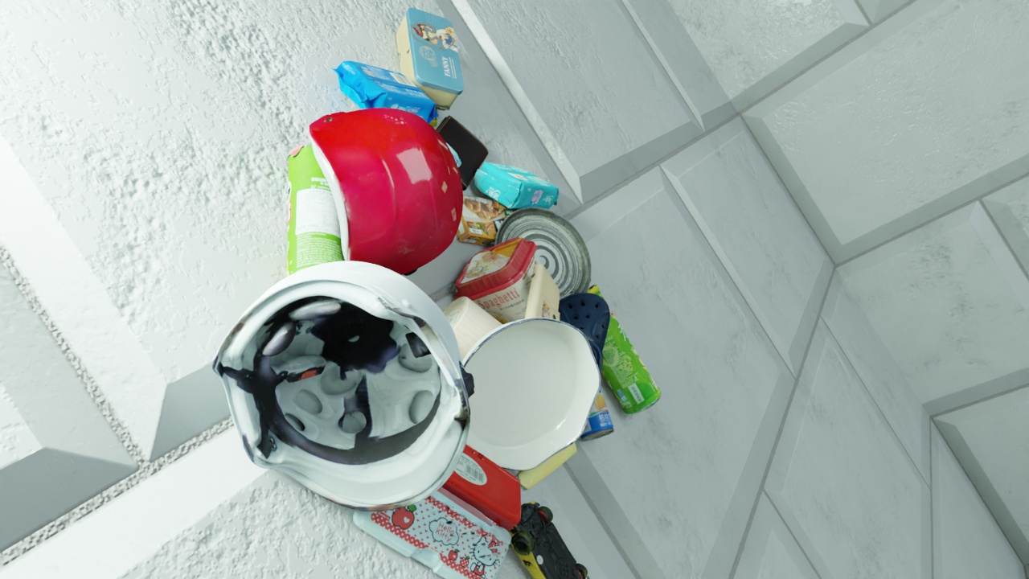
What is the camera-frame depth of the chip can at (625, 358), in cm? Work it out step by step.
Opposite edges: (609, 319), (658, 400)
Real size across the view ~ 15.7 cm
Size in pixels = sqrt((658 - 609)**2 + (400 - 319)**2) = 95 px
Focal length ~ 740 px
Distance = focal length * real size / size in pixels = 740 * 15.7 / 95 = 122.3 cm
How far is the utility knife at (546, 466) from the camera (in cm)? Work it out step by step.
Opposite edges: (519, 482), (577, 450)
Real size across the view ~ 9.2 cm
Size in pixels = sqrt((577 - 519)**2 + (482 - 450)**2) = 66 px
Distance = focal length * real size / size in pixels = 740 * 9.2 / 66 = 103.2 cm
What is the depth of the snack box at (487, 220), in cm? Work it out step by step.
Opposite edges: (462, 203), (512, 212)
Real size across the view ~ 8.0 cm
Size in pixels = sqrt((512 - 462)**2 + (212 - 203)**2) = 51 px
Distance = focal length * real size / size in pixels = 740 * 8.0 / 51 = 116.1 cm
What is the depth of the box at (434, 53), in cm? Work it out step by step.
Opposite edges: (421, 10), (437, 108)
Real size across the view ~ 16.4 cm
Size in pixels = sqrt((437 - 421)**2 + (108 - 10)**2) = 99 px
Distance = focal length * real size / size in pixels = 740 * 16.4 / 99 = 122.6 cm
